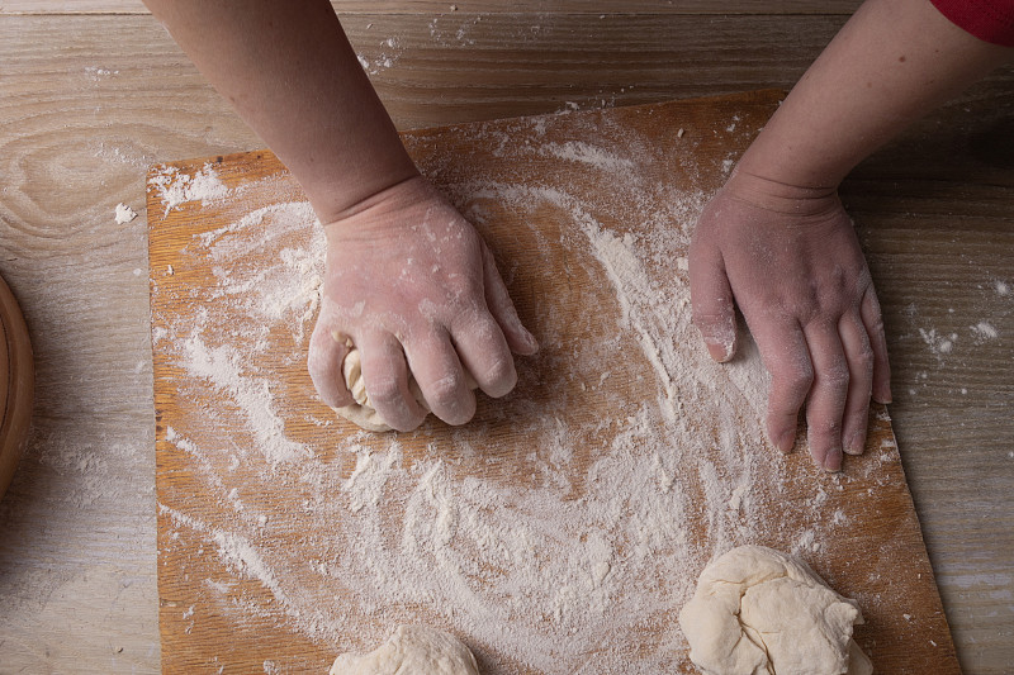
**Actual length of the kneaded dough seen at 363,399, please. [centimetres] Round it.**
~9 cm

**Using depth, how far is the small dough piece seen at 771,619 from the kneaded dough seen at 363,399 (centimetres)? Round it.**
~27 cm

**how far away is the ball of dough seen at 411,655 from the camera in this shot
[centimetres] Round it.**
~51 cm

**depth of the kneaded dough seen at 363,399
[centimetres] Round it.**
~54 cm

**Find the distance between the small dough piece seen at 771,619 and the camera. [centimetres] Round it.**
~51 cm

